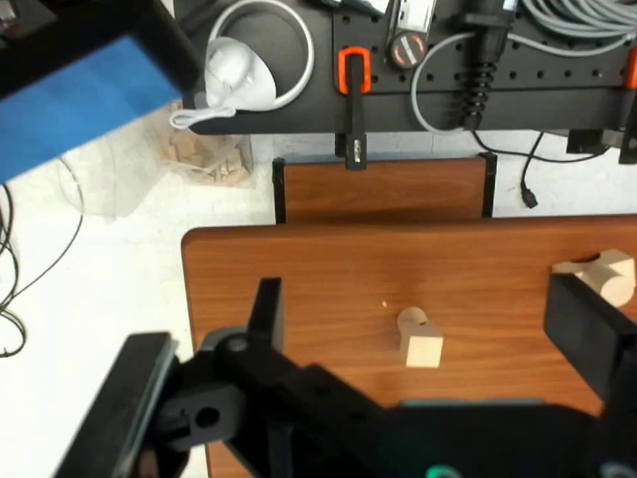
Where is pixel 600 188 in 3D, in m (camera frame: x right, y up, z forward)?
(0.713, 0.128, 1.204)

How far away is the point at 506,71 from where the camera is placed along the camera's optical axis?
44.2cm

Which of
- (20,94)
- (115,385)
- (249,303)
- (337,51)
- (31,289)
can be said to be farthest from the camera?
(31,289)

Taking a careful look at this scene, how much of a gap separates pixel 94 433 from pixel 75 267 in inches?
53.79

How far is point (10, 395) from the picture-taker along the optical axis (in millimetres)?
1436

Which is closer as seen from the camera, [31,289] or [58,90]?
[58,90]

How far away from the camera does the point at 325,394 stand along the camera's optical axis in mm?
90

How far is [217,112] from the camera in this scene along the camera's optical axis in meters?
0.403

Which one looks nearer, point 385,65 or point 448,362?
point 385,65

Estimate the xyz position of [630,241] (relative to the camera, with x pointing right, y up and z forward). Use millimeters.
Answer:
(301, -3, 458)

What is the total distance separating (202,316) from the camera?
48.7 centimetres

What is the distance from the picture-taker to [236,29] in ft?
1.460

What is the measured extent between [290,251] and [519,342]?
25.5 cm

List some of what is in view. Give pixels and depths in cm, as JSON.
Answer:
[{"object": "notched block", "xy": [424, 351], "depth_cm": 44.4}, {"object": "short cylinder", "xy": [411, 315], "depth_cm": 47.4}]

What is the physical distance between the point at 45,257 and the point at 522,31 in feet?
4.157

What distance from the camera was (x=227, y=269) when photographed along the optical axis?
18.54 inches

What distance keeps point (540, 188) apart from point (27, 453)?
1652 mm

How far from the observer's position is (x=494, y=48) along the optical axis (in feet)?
1.342
